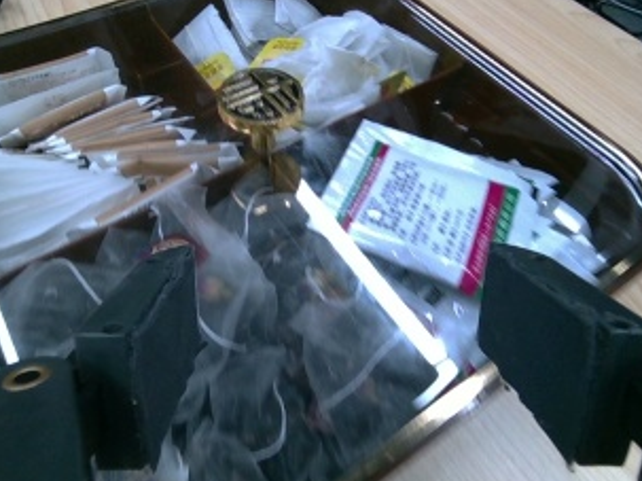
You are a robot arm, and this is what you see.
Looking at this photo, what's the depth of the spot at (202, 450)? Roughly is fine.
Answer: approximately 14 cm
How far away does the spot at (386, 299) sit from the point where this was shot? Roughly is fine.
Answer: approximately 16 cm
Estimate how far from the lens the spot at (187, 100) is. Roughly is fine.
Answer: approximately 24 cm
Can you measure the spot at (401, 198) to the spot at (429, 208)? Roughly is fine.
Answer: approximately 1 cm
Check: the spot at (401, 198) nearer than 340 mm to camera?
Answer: yep
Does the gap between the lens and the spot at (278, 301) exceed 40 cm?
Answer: nope
